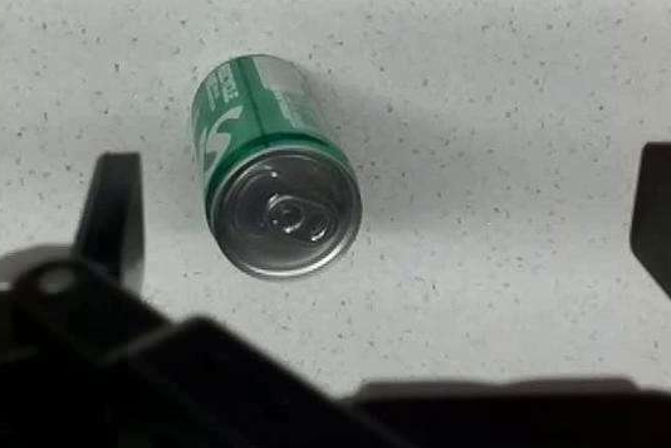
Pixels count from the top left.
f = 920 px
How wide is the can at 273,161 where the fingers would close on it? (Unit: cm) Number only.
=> 5.0
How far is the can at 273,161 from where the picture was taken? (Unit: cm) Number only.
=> 31.3
